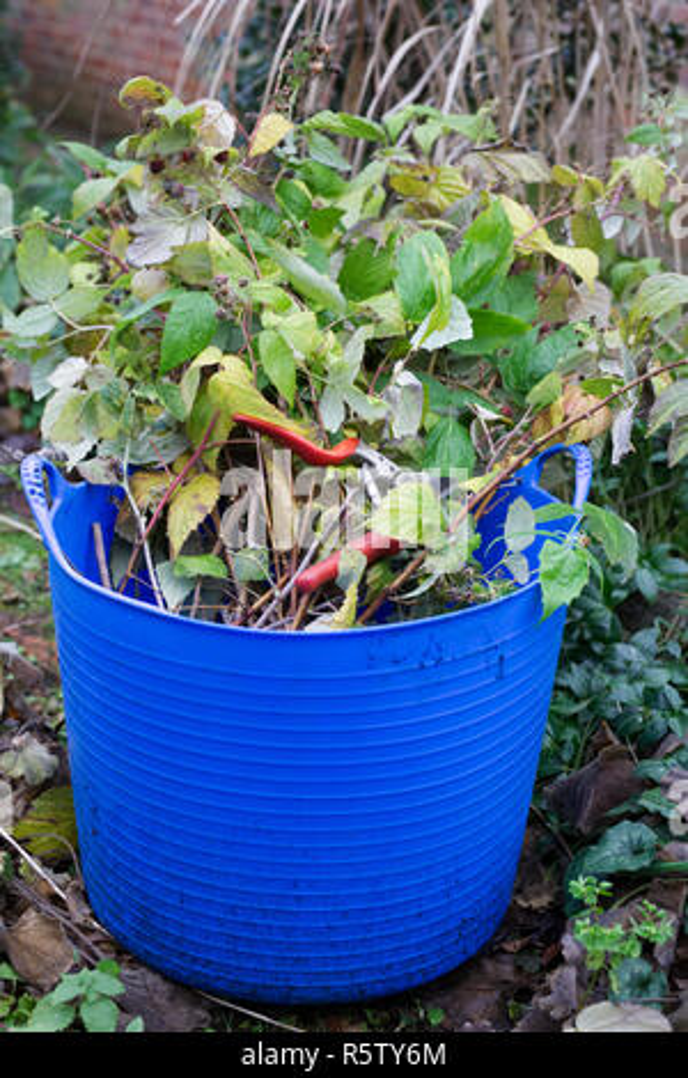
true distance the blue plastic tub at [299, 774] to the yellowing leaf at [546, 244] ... 0.55 metres
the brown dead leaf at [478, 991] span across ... 0.06 metres
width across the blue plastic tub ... 0.49 metres
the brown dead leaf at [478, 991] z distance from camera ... 1.39 metres
